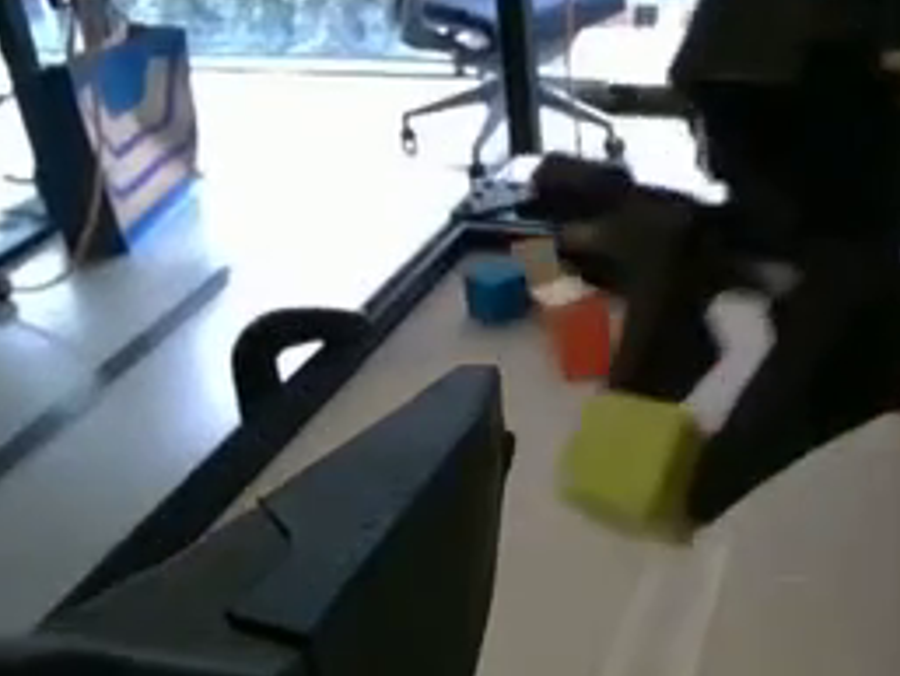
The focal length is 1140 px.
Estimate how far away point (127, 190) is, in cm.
301.1
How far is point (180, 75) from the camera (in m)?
3.218
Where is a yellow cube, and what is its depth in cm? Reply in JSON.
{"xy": [632, 450], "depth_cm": 30.1}
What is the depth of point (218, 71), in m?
3.864
